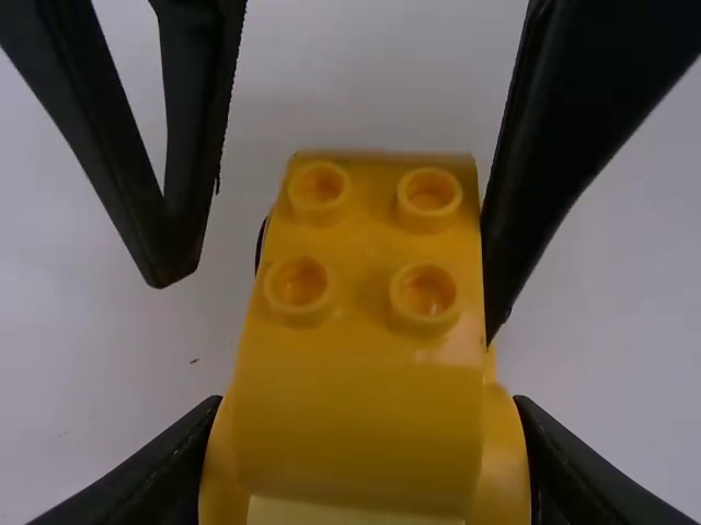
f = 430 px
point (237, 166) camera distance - 15 centimetres.
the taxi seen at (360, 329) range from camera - 6 centimetres.
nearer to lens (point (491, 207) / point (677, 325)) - Point (491, 207).
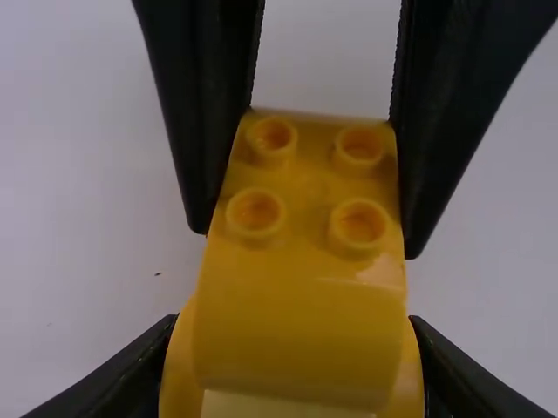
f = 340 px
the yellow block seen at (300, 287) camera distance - 5 centimetres.
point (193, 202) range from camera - 6 centimetres.
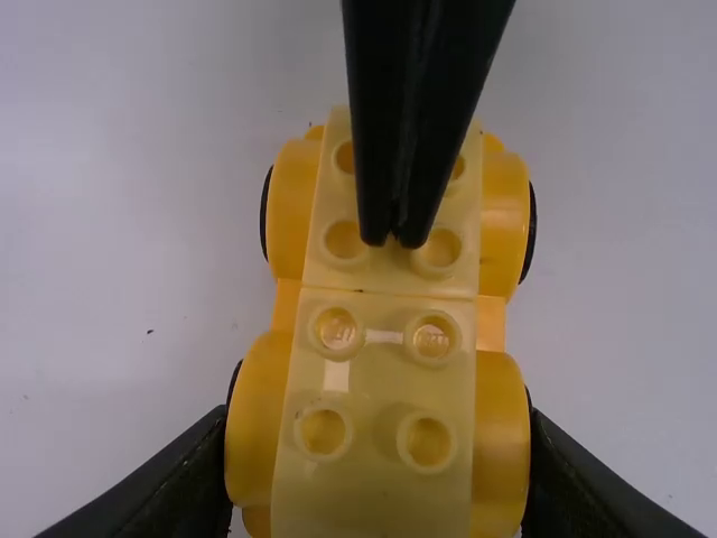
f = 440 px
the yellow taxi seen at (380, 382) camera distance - 7 centimetres.
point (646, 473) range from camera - 10 centimetres.
